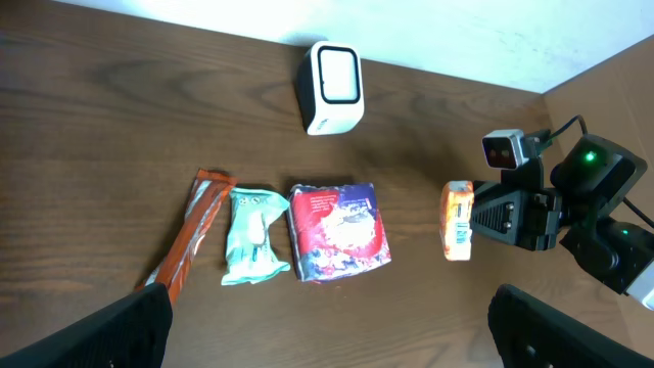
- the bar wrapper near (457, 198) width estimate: 1.1 inches.
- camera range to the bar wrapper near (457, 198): 13.1 inches.
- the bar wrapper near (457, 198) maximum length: 3.2 inches.
